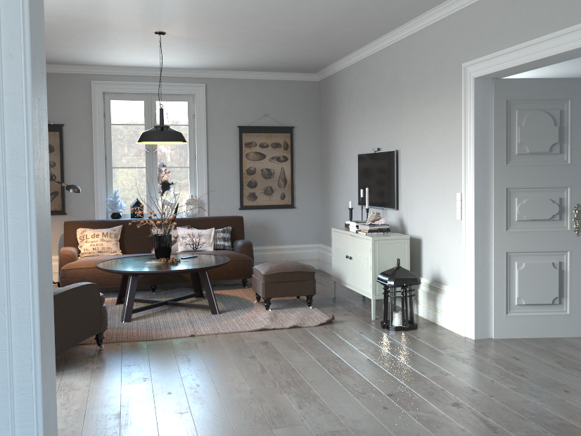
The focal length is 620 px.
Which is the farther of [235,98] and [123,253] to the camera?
[235,98]

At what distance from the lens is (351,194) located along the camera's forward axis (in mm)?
7618

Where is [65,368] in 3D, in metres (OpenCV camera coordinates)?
(-1.57, 1.05, 4.42)

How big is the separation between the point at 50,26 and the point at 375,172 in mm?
3523

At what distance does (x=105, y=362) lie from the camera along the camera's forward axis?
4553mm

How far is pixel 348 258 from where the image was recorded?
6.26 m

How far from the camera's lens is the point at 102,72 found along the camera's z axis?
797cm

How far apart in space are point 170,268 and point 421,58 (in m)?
3.02

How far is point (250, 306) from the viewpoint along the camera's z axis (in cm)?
633

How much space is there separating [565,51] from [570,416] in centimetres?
216

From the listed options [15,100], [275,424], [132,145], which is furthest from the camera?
[132,145]

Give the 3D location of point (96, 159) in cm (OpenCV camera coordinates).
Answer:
(-247, -75, 802)

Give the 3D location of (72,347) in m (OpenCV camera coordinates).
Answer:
(-1.71, 1.01, 4.97)

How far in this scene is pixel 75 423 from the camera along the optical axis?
343cm

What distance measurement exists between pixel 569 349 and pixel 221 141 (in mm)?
5251

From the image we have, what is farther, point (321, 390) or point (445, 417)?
point (321, 390)

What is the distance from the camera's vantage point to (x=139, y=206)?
8.07 metres

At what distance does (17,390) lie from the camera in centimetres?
114

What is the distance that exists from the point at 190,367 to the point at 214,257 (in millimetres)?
2227

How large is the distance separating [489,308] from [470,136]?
1.38m

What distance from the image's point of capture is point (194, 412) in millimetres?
3551

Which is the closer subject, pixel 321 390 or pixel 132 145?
pixel 321 390

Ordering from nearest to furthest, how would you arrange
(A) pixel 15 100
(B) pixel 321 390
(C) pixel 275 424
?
(A) pixel 15 100 → (C) pixel 275 424 → (B) pixel 321 390
